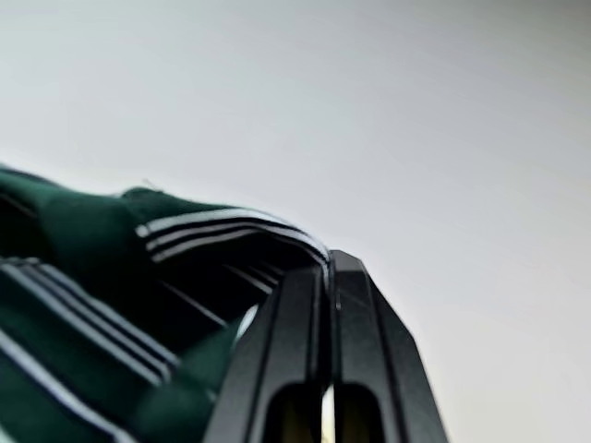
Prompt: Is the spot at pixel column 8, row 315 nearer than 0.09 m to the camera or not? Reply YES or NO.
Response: NO.

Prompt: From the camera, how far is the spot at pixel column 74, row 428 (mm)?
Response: About 112 mm.

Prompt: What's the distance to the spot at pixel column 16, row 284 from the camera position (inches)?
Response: About 5.1 in.

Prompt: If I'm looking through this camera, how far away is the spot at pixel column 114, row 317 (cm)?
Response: About 12.2 cm.

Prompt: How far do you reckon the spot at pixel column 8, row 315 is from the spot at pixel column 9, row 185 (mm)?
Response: About 61 mm.

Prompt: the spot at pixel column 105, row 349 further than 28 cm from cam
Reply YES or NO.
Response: NO.

